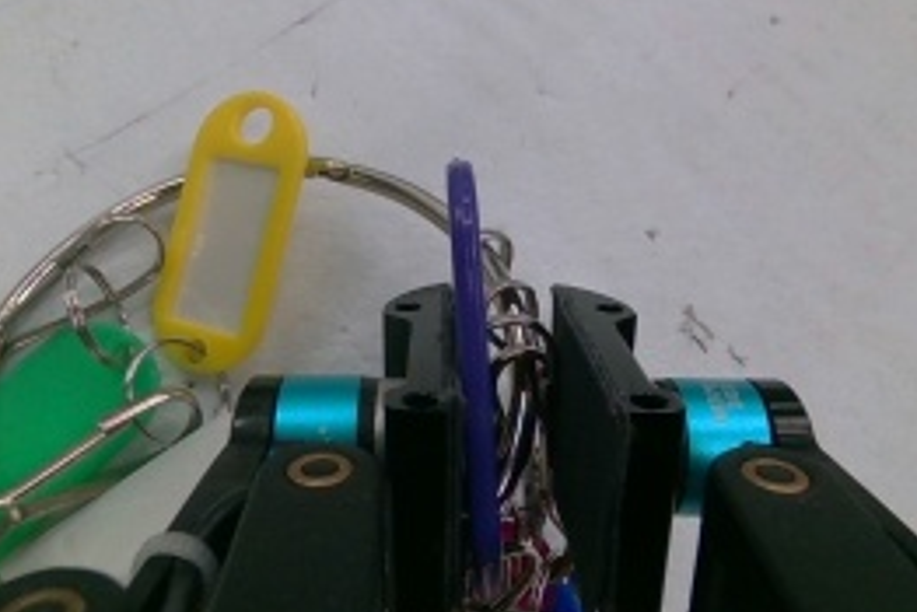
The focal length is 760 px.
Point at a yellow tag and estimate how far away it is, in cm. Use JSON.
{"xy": [246, 166], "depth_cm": 12.7}
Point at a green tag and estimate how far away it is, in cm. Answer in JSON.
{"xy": [57, 393], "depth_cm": 12.1}
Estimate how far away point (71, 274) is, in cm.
13.0
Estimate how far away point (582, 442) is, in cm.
8.8
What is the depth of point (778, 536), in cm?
6.2
